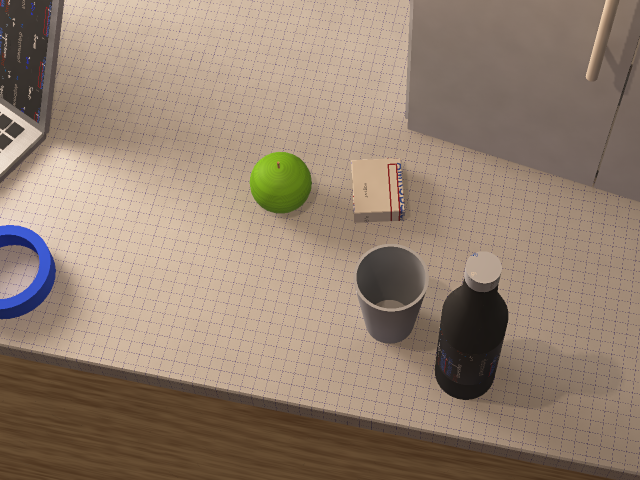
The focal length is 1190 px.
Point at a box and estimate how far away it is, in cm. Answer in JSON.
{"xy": [378, 190], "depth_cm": 127.6}
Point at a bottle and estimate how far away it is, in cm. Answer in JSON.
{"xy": [472, 330], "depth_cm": 105.0}
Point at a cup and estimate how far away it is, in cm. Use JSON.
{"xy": [390, 288], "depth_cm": 121.5}
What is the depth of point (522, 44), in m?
1.132
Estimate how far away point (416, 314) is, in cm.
116.9
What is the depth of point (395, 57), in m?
1.385
